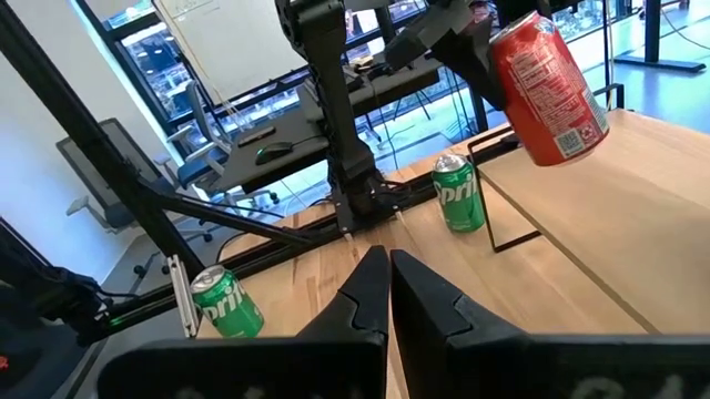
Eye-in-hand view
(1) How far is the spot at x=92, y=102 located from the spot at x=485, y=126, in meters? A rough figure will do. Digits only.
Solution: 3.1
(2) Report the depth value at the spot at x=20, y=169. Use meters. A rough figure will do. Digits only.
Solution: 2.5
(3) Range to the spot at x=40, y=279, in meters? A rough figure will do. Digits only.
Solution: 0.7
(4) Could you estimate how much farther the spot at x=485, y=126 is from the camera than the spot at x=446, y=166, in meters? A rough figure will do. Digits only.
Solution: 2.2
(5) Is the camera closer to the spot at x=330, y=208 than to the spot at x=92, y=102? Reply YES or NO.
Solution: YES
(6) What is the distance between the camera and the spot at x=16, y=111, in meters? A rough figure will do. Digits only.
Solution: 2.5
